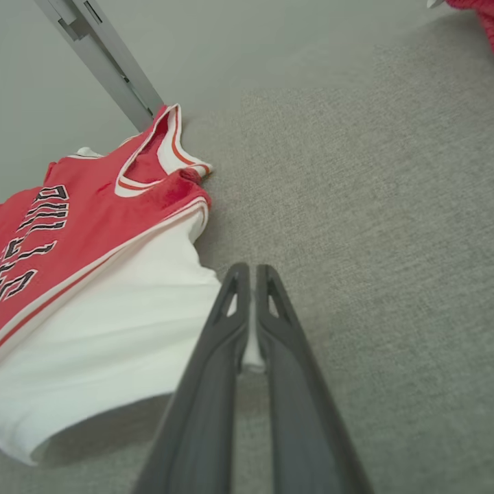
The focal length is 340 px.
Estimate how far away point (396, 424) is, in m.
0.101
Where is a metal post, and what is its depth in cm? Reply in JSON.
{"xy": [103, 62], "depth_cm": 59.7}
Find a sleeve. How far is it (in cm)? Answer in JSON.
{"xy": [110, 342], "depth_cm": 13.9}
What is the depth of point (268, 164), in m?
0.211
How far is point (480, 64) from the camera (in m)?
0.179
